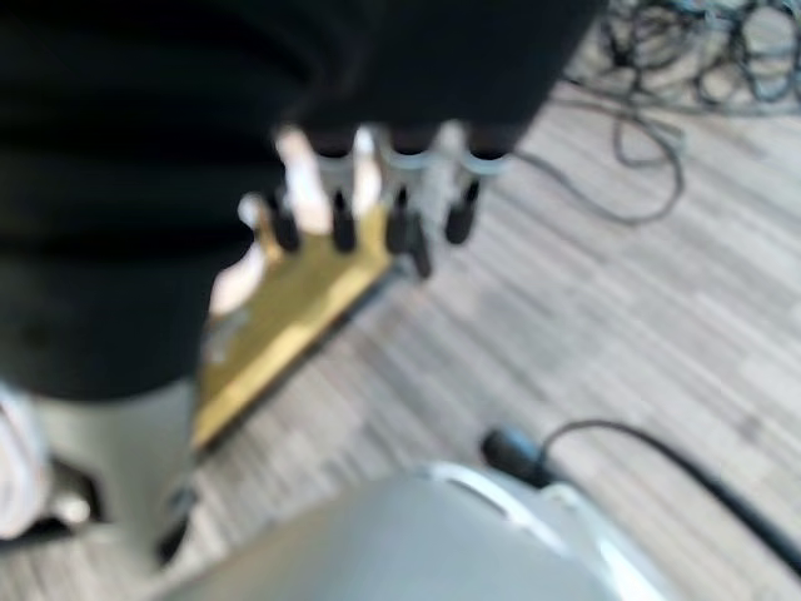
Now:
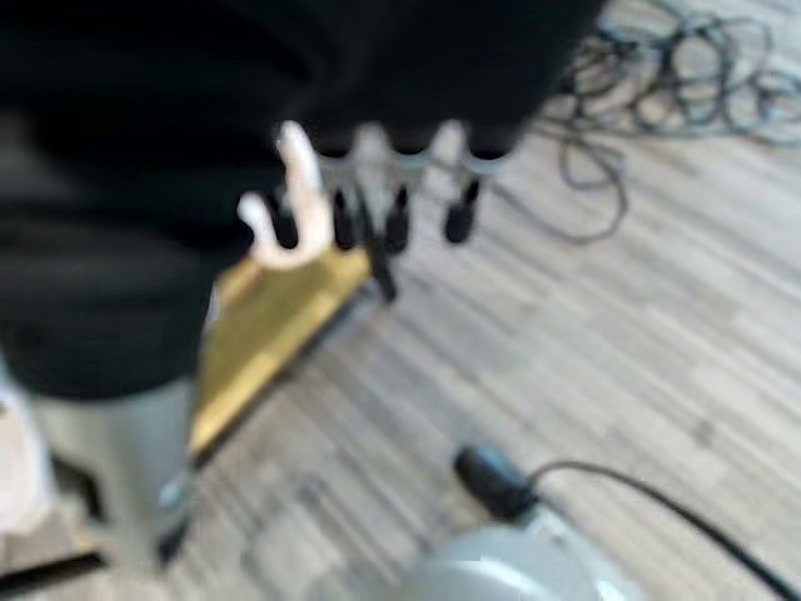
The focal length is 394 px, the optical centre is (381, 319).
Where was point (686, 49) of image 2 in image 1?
[757, 21]
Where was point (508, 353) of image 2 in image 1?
[544, 337]
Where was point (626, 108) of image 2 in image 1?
[689, 82]
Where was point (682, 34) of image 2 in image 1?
[755, 4]
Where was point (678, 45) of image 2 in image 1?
[749, 17]
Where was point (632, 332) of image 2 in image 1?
[680, 320]
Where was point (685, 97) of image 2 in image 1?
[754, 72]
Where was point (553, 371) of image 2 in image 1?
[591, 357]
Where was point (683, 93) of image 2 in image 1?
[752, 68]
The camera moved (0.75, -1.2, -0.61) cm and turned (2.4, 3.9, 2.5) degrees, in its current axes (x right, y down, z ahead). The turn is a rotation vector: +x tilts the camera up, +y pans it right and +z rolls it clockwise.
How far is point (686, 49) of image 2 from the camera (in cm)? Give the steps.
Same point in image 1: (757, 21)
Lens distortion: too large to triangulate
Depth ≈ 76.3 cm
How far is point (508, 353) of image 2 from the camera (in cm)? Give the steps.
Same point in image 1: (544, 337)
Lens distortion: small
Without the rotation = (544, 337) rotated by (-2.4, -3.9, -2.5) degrees = (515, 347)
Shift in x = 515 − 508 = 7 px, too small to triangulate
Depth ≈ 63.8 cm
